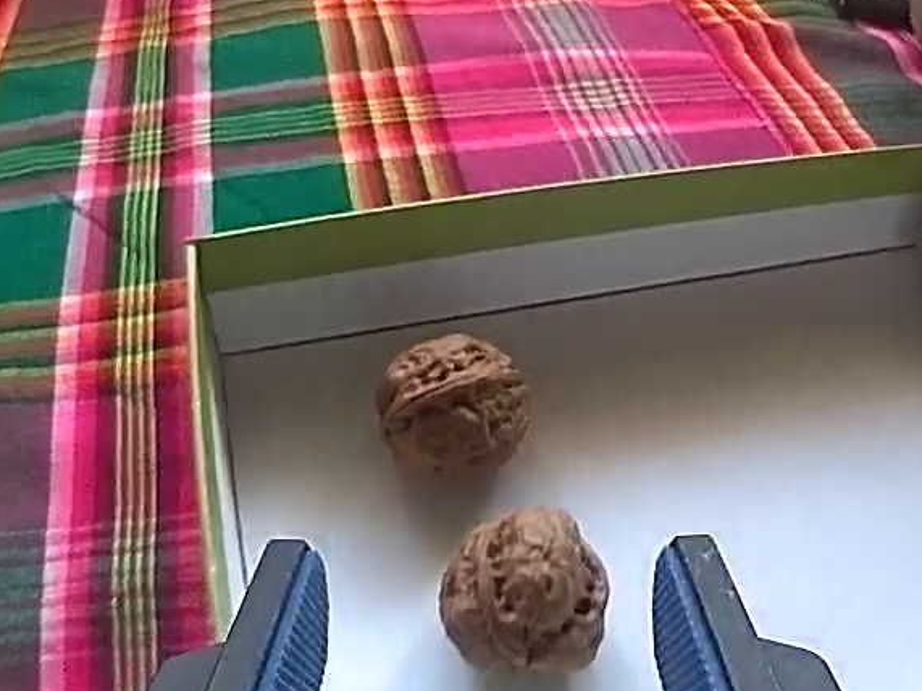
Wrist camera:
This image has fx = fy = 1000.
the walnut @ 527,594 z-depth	15.3 cm
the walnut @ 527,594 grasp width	2.7 cm
